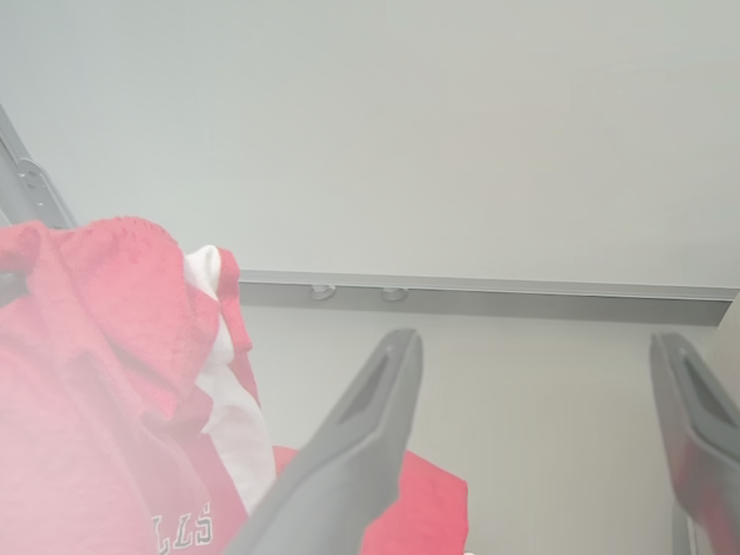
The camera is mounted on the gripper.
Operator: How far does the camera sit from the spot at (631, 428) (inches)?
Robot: Around 22.8 inches.
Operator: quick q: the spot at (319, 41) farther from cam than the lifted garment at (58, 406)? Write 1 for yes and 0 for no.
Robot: 1
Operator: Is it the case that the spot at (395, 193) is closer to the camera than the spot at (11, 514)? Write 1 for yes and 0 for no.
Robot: 0
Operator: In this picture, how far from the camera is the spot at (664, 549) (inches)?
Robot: The spot at (664, 549) sits about 18.5 inches away.
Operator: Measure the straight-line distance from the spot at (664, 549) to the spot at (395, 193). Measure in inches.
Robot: approx 18.4 inches
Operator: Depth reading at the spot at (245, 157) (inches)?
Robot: 28.0 inches from the camera.
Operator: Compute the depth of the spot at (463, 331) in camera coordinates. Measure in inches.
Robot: Estimated at 29.8 inches.
